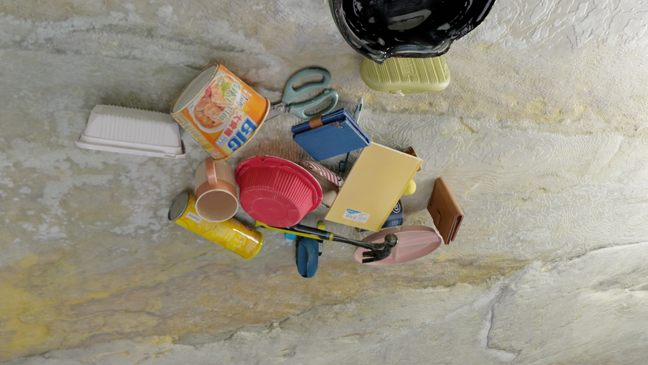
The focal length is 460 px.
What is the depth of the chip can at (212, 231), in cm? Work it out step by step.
Edge pixels: (172, 201), (260, 249)
Physical size across the line of sight ≈ 22.2 cm
Size in the image = √((260 - 172)² + (249 - 201)²) = 100 px
Distance = focal length × physical size / size in the image = 460 × 22.2 / 100 = 102.1 cm
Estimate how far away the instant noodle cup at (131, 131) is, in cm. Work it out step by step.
Edge pixels: (77, 139), (186, 153)
Physical size across the line of sight ≈ 19.1 cm
Size in the image = √((186 - 77)² + (153 - 139)²) = 110 px
Distance = focal length × physical size / size in the image = 460 × 19.1 / 110 = 79.9 cm
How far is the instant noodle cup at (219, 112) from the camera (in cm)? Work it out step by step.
Edge pixels: (187, 84), (252, 138)
Physical size across the line of sight ≈ 14.7 cm
Size in the image = √((252 - 187)² + (138 - 84)²) = 85 px
Distance = focal length × physical size / size in the image = 460 × 14.7 / 85 = 79.6 cm
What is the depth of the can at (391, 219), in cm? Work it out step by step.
Edge pixels: (357, 231), (401, 202)
Physical size across the line of sight ≈ 12.7 cm
Size in the image = √((401 - 357)² + (231 - 202)²) = 53 px
Distance = focal length × physical size / size in the image = 460 × 12.7 / 53 = 110.2 cm
